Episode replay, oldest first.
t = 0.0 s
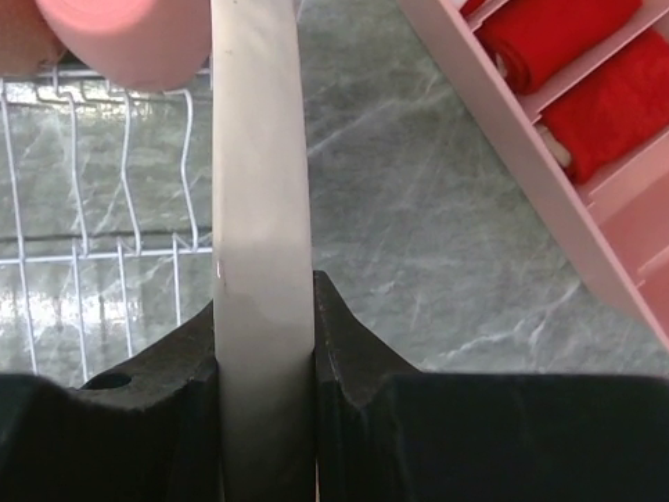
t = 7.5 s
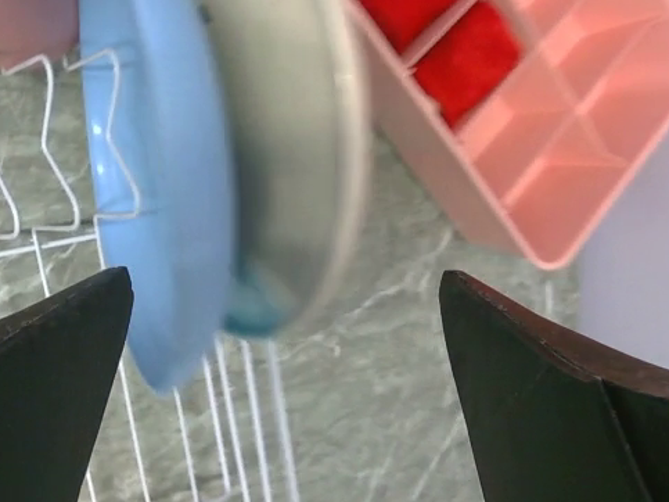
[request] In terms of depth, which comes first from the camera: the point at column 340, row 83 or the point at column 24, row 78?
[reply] the point at column 340, row 83
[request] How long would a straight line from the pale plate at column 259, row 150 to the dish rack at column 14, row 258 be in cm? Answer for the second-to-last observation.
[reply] about 31.6 cm
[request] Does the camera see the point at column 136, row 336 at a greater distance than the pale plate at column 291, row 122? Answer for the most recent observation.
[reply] yep
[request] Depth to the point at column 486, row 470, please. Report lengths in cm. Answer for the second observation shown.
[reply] about 11.8 cm
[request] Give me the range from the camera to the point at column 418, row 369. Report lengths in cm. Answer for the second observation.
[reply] about 46.0 cm
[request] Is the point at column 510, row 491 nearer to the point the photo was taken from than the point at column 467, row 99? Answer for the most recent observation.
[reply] yep
